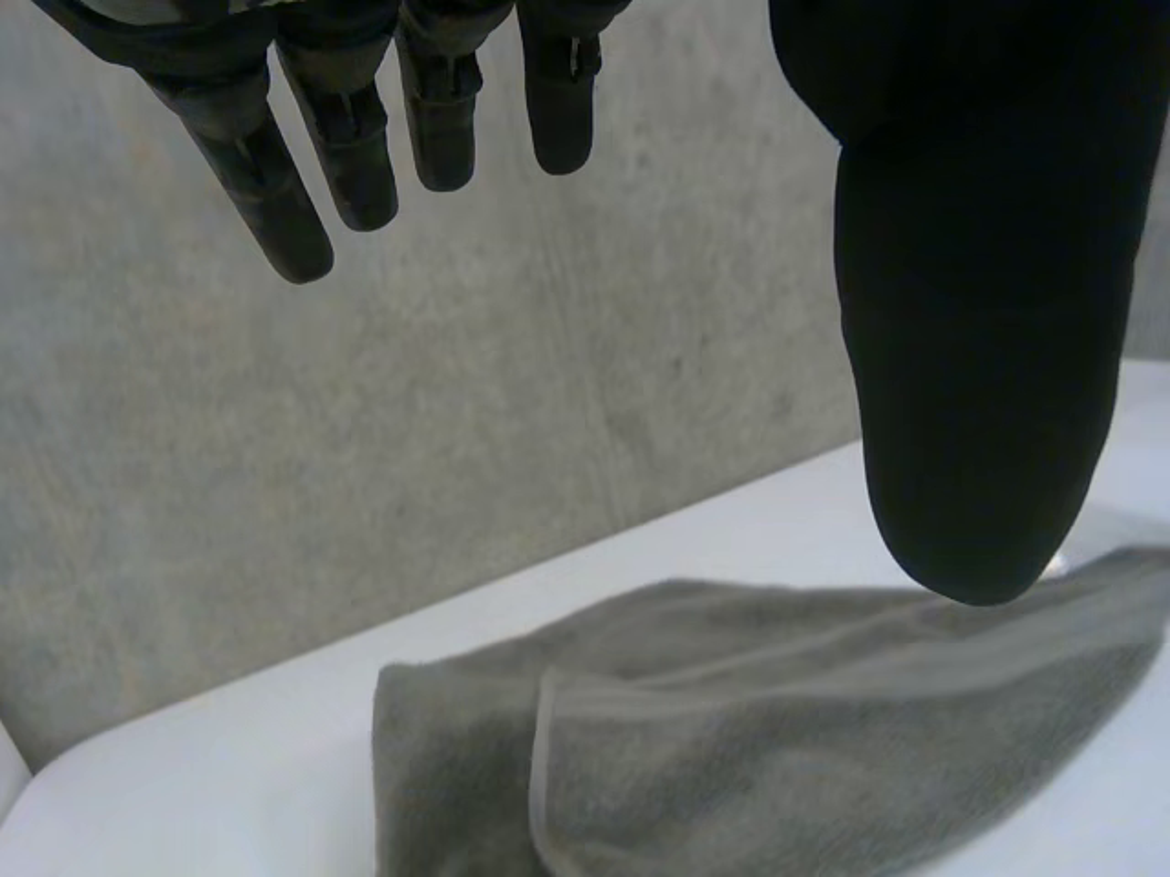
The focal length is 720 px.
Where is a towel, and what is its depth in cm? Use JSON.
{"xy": [697, 729], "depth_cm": 36.7}
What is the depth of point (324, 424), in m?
0.636
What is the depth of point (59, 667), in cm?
60.3
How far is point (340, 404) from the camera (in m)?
0.638
